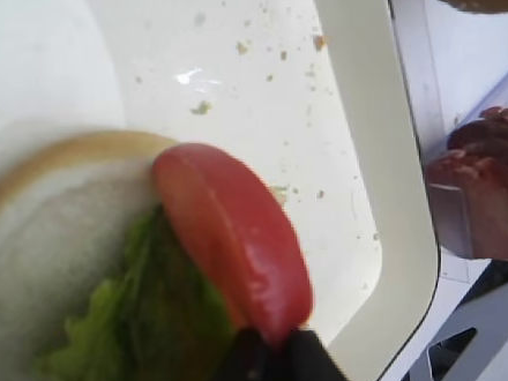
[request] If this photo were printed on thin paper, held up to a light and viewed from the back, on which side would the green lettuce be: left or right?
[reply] right
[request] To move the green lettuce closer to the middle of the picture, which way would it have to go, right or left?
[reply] right
